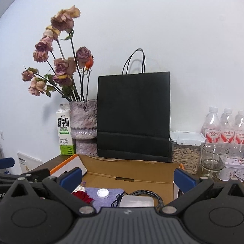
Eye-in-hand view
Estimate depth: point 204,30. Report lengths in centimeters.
40.2 cm

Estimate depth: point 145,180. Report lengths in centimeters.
39.5 cm

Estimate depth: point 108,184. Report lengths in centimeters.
38.8 cm

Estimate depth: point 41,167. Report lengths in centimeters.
49.0 cm

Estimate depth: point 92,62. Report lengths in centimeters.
37.2 cm

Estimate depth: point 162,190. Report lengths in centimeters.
35.0 cm

